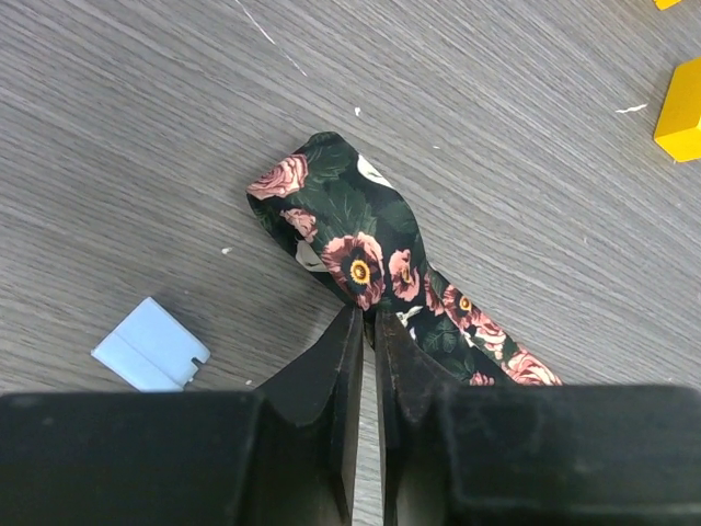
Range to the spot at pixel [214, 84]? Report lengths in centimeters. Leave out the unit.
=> 16.3
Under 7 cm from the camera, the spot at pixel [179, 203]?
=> No
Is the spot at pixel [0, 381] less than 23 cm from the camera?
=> Yes
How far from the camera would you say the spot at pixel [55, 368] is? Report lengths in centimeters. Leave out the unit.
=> 14.3
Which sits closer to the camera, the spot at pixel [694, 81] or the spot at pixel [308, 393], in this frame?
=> spot at pixel [308, 393]
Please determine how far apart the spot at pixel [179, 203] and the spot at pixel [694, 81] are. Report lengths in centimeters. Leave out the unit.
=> 26.4
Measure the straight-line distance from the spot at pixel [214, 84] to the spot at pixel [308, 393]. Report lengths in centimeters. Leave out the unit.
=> 12.2
